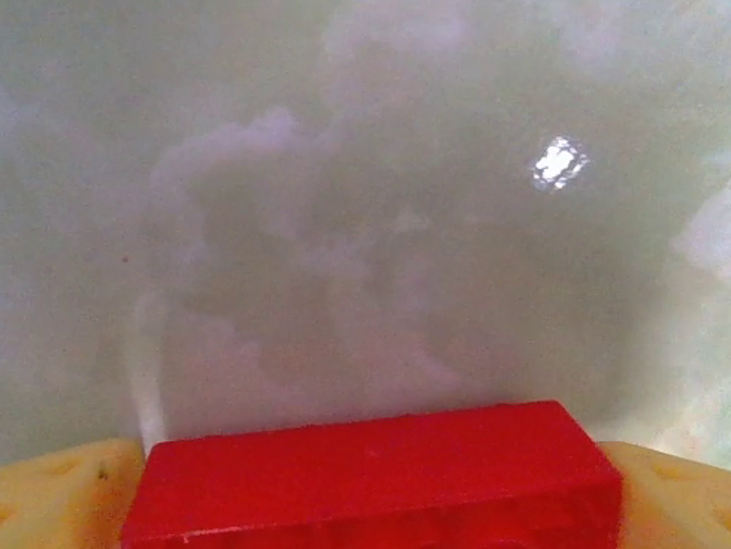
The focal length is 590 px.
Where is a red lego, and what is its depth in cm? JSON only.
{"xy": [485, 507], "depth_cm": 7.5}
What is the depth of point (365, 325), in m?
0.092
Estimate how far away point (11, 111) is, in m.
0.077
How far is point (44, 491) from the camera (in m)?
0.072
